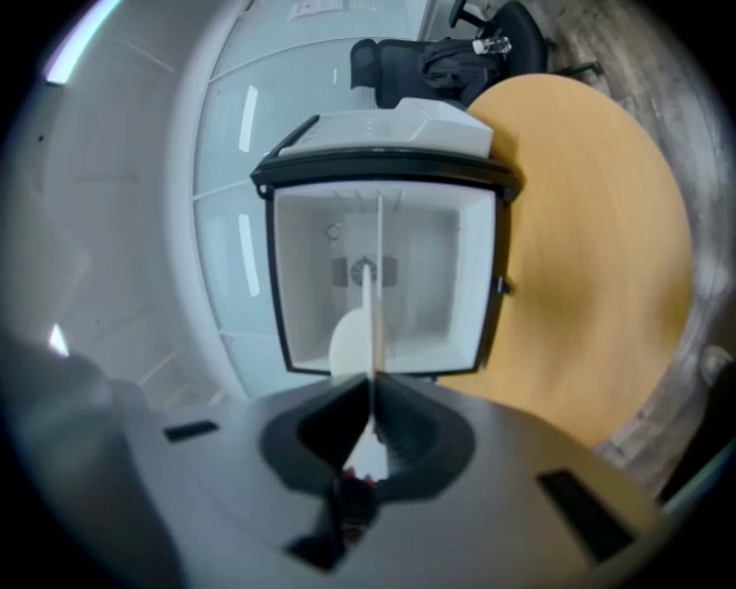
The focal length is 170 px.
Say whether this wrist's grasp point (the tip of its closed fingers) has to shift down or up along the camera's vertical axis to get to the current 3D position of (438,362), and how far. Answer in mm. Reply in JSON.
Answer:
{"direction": "down", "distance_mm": 113}

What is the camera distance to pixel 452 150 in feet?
0.705

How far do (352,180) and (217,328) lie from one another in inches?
65.60

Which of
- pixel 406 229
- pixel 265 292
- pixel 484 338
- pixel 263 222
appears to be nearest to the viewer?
pixel 484 338

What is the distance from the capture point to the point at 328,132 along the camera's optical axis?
0.899ft

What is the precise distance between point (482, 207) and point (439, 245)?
189 millimetres

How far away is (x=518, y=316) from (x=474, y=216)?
22.0 centimetres

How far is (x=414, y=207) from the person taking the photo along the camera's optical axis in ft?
1.256

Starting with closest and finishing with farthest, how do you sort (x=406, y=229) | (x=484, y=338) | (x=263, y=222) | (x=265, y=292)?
(x=484, y=338)
(x=406, y=229)
(x=263, y=222)
(x=265, y=292)

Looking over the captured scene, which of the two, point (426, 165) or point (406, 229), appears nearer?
point (426, 165)

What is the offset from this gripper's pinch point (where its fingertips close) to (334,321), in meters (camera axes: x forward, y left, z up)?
(0.446, 0.113, -0.045)

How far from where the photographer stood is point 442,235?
0.465m

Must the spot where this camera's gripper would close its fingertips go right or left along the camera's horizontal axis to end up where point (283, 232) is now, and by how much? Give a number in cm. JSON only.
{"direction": "left", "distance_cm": 16.1}

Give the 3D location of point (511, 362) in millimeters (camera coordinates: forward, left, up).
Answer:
(267, -271, -138)

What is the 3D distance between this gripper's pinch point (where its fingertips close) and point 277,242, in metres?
0.290

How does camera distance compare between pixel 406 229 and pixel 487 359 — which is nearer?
pixel 487 359

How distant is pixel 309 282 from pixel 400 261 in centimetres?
25.9

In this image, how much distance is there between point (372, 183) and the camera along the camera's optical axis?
0.264 m

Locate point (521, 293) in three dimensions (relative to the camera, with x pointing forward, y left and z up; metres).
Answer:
(0.255, -0.273, -0.004)

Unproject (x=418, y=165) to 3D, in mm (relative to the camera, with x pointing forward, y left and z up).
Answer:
(219, -70, 188)

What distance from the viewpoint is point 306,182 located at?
26.3 centimetres

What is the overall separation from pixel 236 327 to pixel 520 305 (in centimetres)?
164.6

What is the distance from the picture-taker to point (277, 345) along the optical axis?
1189 mm

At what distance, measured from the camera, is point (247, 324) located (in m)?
1.149

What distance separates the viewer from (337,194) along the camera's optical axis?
29.2 centimetres

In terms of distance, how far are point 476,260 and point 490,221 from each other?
8.6 cm
